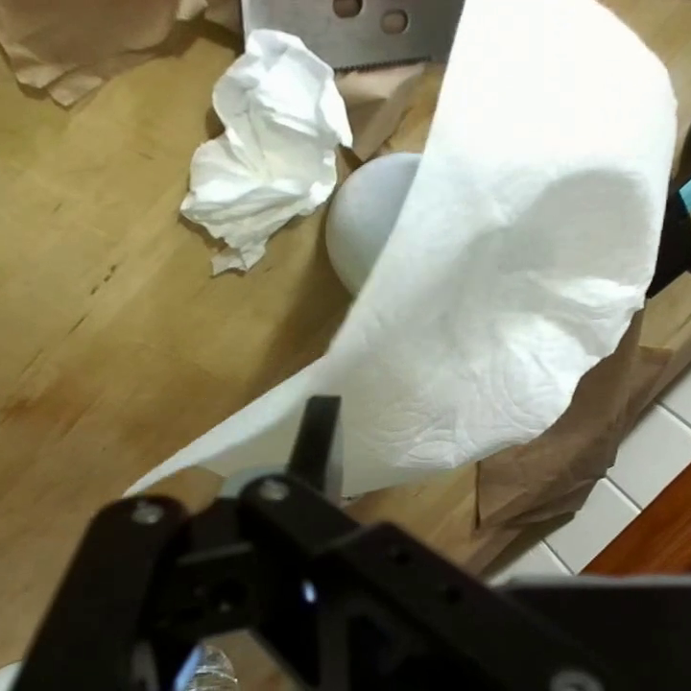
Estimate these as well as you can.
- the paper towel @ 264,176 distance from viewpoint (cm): 29.3
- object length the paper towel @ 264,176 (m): 0.104
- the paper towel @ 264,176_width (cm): 5.7
